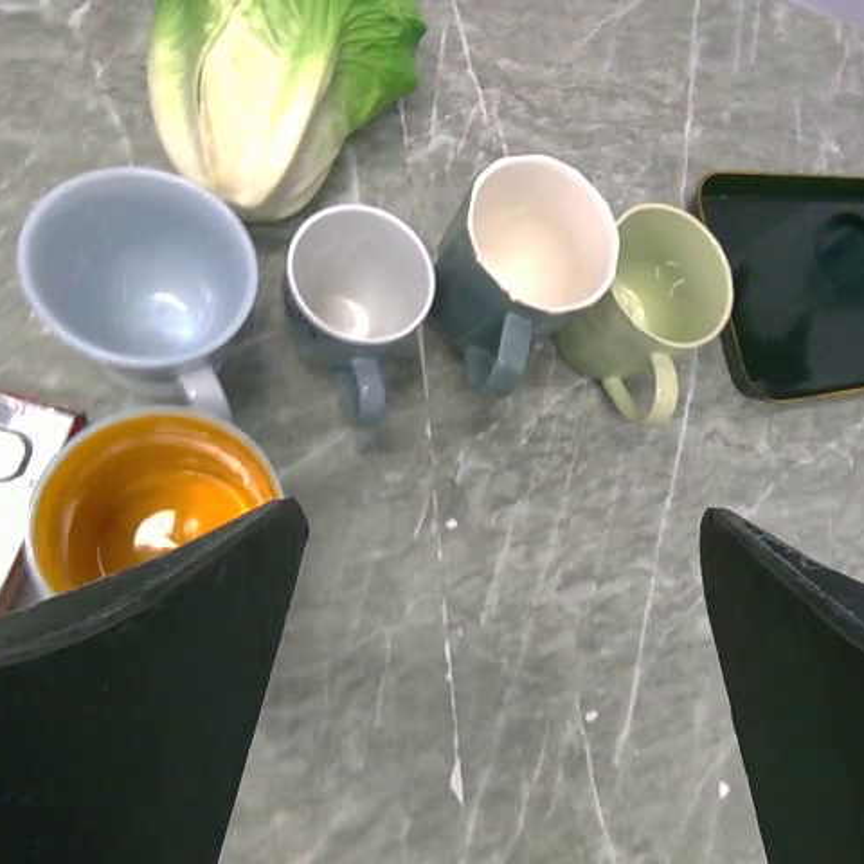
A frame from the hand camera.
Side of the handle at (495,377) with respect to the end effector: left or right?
Left.
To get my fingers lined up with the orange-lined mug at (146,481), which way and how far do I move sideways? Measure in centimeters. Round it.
18 cm to the left.
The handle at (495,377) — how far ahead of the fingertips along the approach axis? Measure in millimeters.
155 mm.
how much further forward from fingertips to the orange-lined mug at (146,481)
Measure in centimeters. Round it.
12 cm.
